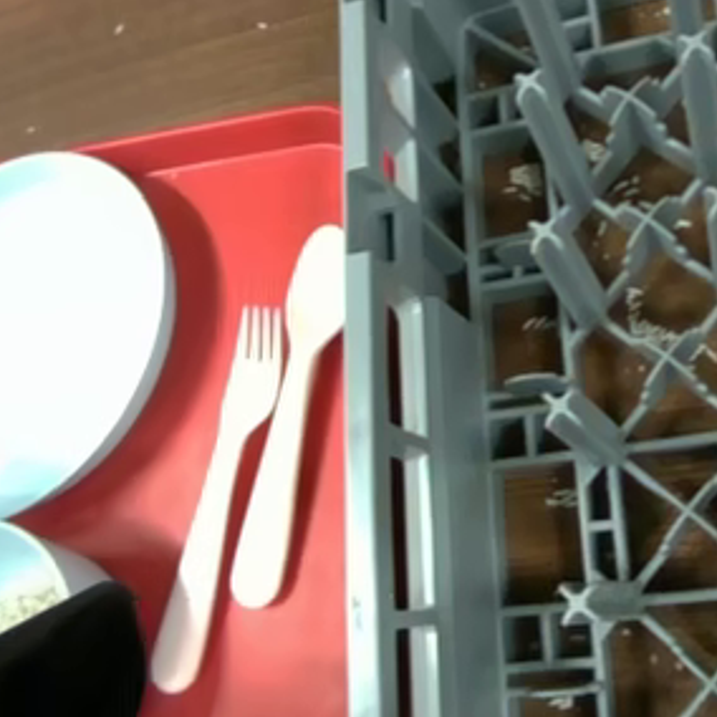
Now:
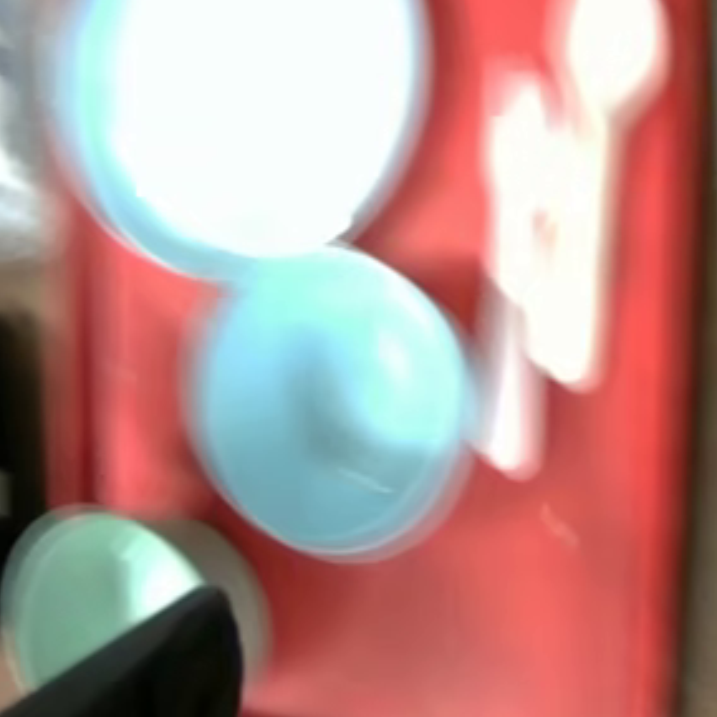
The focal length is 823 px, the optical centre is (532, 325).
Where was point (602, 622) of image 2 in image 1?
out of view
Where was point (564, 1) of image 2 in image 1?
[287, 260]
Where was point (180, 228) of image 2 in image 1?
out of view
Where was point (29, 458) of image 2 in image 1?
out of view
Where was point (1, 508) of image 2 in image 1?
out of view
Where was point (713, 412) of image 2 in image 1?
hidden
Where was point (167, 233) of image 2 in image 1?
out of view
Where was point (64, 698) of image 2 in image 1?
on the gripper
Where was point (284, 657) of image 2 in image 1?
out of view
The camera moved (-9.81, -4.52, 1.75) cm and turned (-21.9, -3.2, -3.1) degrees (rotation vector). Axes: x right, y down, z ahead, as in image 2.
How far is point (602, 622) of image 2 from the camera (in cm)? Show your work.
In image 1: out of view, so can't triangulate
Estimated depth ≈ 33.0 cm
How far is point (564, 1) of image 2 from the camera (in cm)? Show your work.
In image 1: (287, 260)
Lens distortion: small
With the camera's turn undone = (287, 260) rotated by (21.9, 3.2, 3.1) degrees = (325, -94)
Shift in x = 325 − 564 = -239 px
Pixels from centre = 325 − 532 = -207 px
Depth = (focal length × move right − pixels from centre × move ahead) ÷ shift = (823 × (-9.81) − (-207) × 1.75) ÷ (-239) = (-8073.63 − (-362.25)) ÷ (-239) = -7711.38 ÷ (-239) = 32.3 cm
